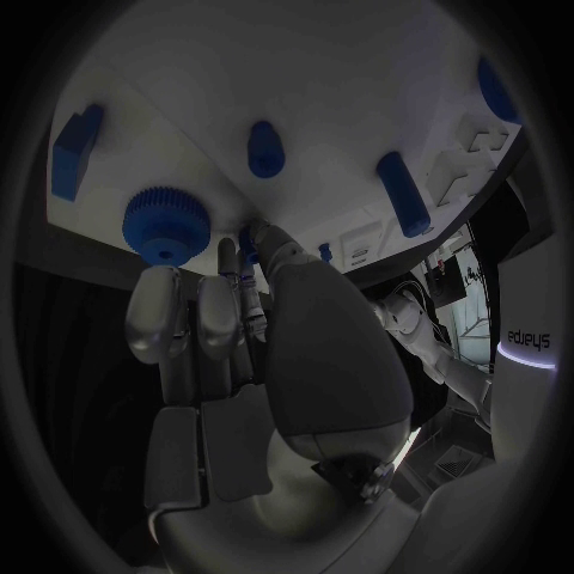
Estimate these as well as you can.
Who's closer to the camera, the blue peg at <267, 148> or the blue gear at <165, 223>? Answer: The blue peg.
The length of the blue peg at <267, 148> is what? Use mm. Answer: 20 mm.
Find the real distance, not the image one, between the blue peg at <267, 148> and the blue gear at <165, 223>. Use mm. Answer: 75 mm.
